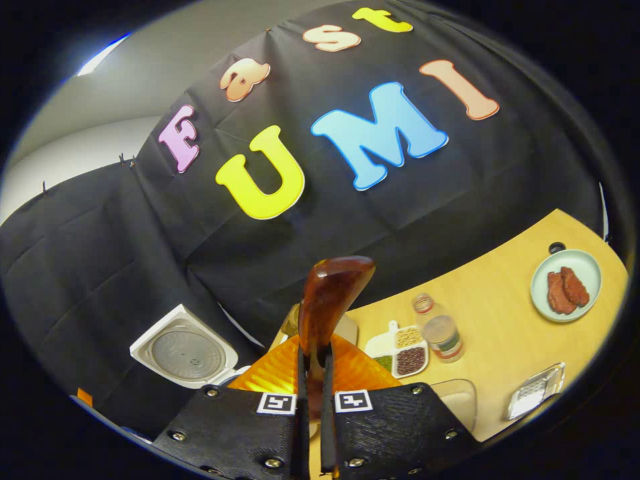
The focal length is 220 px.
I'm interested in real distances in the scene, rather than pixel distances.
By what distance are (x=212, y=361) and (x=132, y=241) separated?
84.8 centimetres

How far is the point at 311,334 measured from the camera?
97 mm

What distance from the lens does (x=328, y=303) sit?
3.38 inches

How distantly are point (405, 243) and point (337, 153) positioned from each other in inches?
16.11

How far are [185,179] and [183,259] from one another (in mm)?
476

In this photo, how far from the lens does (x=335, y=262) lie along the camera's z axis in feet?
0.27

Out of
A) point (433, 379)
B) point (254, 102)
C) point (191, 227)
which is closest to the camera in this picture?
point (433, 379)

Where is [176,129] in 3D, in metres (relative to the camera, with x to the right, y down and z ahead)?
(-0.708, -0.636, 0.749)

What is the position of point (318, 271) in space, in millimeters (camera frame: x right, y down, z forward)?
(-1, 14, 82)

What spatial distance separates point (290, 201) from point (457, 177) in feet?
1.90

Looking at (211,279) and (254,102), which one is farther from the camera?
(211,279)

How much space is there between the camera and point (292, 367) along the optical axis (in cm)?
9.2

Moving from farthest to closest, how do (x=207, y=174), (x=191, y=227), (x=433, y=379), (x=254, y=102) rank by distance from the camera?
1. (x=191, y=227)
2. (x=207, y=174)
3. (x=254, y=102)
4. (x=433, y=379)

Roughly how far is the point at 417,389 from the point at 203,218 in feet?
3.29

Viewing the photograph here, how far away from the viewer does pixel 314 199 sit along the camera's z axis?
726 mm

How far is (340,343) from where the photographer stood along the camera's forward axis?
11.7 centimetres

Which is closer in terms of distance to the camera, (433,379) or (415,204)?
(433,379)

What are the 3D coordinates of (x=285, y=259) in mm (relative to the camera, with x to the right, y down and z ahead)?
(-134, 87, 830)

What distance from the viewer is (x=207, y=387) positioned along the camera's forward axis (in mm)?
59

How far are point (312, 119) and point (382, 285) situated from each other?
720mm

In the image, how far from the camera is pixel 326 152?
657 millimetres

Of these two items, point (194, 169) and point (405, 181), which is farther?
point (194, 169)

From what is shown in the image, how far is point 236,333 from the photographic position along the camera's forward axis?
0.98m
